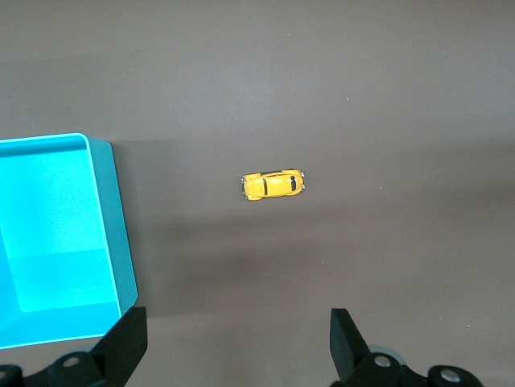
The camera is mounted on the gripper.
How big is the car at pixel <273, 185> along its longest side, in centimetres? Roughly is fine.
11cm.

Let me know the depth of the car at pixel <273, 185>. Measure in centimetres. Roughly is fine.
54cm.

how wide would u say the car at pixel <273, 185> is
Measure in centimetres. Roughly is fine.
5cm.

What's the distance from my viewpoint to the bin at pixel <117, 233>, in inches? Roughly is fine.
20in.

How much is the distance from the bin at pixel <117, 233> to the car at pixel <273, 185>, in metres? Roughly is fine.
0.28m.

